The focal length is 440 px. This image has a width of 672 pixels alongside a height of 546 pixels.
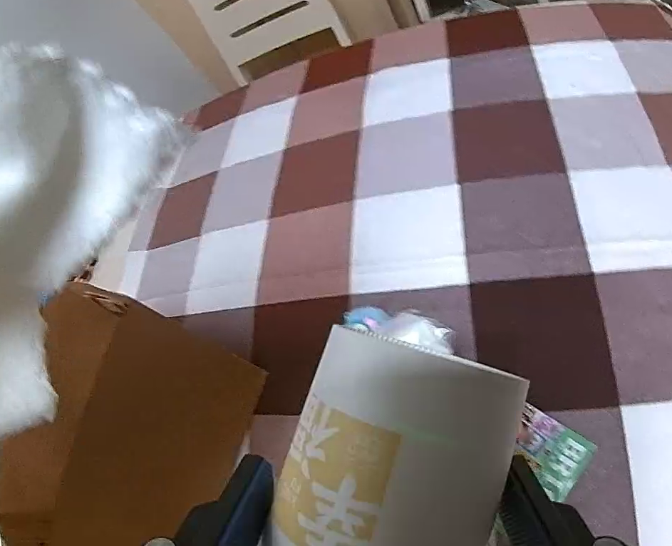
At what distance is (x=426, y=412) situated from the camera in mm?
83

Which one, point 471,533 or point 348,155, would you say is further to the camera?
point 348,155

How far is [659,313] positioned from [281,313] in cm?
31.6

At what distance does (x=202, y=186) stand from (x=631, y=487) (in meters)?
0.55

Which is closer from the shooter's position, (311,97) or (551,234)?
(551,234)

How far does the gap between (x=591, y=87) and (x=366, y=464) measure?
1.467 feet

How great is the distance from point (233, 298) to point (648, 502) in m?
0.40

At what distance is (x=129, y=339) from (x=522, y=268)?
0.937 feet

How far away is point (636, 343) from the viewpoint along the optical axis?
0.842 feet

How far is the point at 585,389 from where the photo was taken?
10.23 inches

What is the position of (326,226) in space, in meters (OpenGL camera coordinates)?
(-0.010, 0.045, -0.419)

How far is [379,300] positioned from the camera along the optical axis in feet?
1.17

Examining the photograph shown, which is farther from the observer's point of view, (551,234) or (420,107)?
(420,107)

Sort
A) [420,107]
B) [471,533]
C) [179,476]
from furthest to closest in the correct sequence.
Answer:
[420,107], [179,476], [471,533]

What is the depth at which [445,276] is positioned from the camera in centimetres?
34.3

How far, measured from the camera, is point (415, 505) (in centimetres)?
7.9

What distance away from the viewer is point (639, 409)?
236 mm

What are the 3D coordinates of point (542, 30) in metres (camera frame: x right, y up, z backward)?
(0.234, 0.306, -0.432)

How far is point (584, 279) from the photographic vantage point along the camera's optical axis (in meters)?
0.29

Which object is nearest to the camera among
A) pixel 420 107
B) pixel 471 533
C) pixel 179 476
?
pixel 471 533

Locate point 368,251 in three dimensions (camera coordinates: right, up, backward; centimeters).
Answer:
(2.8, 1.9, -38.6)

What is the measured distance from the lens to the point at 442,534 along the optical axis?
78 millimetres

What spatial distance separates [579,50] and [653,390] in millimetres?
377
